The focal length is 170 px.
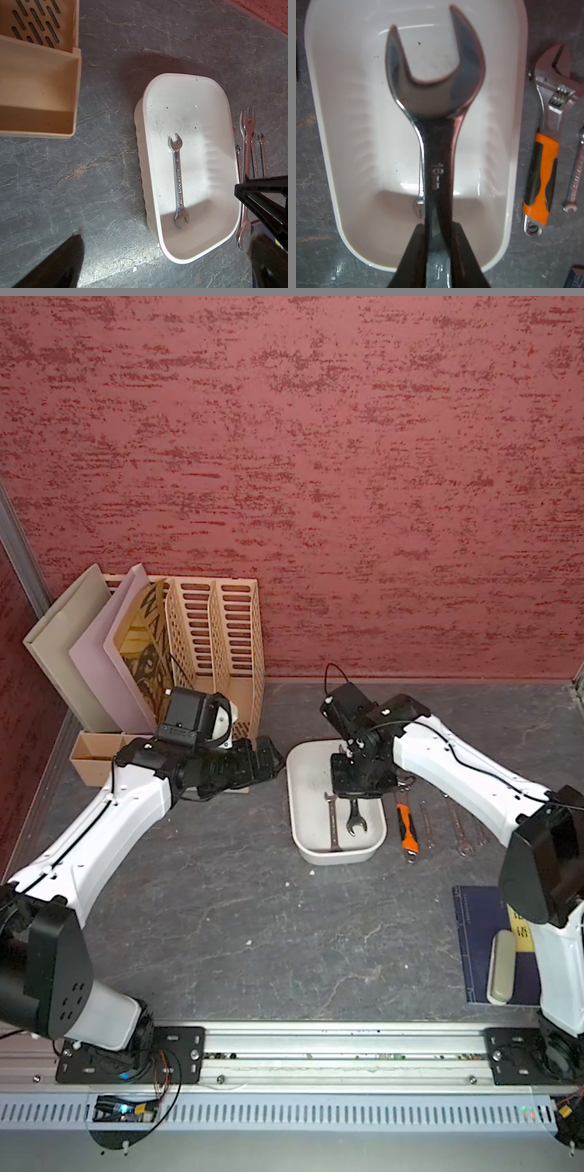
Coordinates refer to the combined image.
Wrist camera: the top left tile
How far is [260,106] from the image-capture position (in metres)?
0.430

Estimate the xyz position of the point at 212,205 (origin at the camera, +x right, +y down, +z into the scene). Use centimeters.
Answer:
(13.3, 11.2, 32.3)

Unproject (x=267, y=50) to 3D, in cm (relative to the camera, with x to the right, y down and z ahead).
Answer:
(35.8, -25.3, 46.0)

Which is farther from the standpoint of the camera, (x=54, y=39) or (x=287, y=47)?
(x=287, y=47)

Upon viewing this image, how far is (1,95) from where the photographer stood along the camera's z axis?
216 millimetres

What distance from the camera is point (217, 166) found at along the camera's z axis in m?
0.315

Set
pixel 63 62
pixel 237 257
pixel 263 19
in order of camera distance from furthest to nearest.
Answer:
pixel 263 19 > pixel 237 257 > pixel 63 62

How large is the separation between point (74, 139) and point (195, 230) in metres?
0.235

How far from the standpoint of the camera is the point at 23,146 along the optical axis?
22.8 centimetres

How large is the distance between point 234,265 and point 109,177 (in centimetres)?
32.8

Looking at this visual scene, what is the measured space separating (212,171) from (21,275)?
305mm

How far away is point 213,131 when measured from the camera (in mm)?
319

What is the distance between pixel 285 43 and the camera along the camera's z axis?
0.507 m

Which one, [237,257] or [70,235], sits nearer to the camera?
[70,235]

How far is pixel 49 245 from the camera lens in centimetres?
23.0

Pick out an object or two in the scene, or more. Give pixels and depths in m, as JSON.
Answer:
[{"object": "tan slatted file rack", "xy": [0, 82], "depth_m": 0.216}, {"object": "white storage box", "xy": [224, 139], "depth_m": 0.298}, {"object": "smaller wrench", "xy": [178, 177], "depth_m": 0.304}]

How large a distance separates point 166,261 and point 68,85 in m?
0.291

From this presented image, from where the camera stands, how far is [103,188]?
0.853 ft
